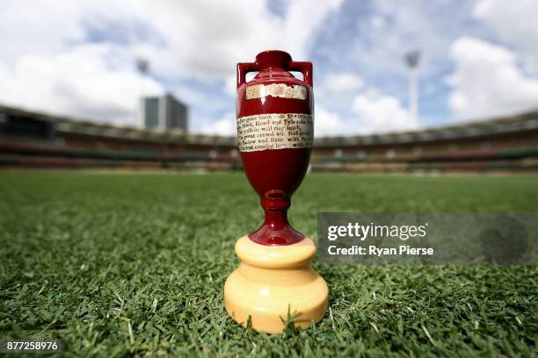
**With the gripper opened to 30 mm, will the cream pedestal base at 275,286 fit between the fingers? Answer yes or no.**
no

**With the gripper opened to 60 mm, will the red ceramic urn at 275,137 fit between the fingers? Answer yes or no.**
yes

**Sanity check: how long is the replica ashes urn at 274,185 really? No need to be exact.**
Roughly 154 mm.

**Find the distance between the red ceramic urn at 275,137 and the replica ashes urn at 274,185. No need to be exact.**
28 mm

